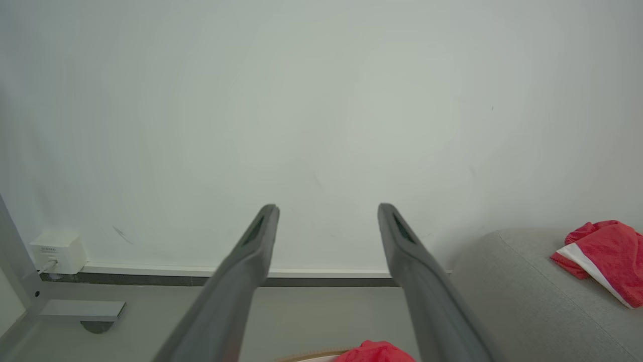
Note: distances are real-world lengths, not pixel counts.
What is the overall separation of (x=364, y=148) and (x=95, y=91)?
571mm

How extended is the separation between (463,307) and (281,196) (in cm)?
57.7

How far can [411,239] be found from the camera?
85mm

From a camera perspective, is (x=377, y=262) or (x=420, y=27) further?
(x=377, y=262)

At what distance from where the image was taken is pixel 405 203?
2.251 feet

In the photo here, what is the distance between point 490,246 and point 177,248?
807 mm

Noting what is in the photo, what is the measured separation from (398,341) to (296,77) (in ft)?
2.329

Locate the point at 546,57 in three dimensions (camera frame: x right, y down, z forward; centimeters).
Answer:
(53.1, -31.4, 54.9)

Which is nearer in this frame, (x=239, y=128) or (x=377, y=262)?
(x=239, y=128)

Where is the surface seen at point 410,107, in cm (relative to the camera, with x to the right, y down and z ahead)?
(20.6, -19.3, 56.4)

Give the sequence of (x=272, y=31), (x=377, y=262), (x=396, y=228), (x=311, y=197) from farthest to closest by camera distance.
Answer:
(x=377, y=262), (x=311, y=197), (x=272, y=31), (x=396, y=228)

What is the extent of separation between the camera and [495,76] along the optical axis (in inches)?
21.89

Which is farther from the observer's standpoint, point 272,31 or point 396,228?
point 272,31

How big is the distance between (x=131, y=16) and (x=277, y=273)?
0.665m

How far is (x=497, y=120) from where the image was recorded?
0.608 m

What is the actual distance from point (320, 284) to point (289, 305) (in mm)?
120

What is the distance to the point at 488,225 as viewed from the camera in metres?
0.771

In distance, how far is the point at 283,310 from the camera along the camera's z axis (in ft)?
2.251

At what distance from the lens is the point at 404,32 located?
0.492 metres

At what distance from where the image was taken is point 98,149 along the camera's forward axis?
1.674ft

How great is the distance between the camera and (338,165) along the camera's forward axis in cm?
60.6

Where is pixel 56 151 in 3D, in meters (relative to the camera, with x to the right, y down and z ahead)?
(-0.565, -0.085, 0.498)

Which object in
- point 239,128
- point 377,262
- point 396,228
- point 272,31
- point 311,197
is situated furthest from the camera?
point 377,262
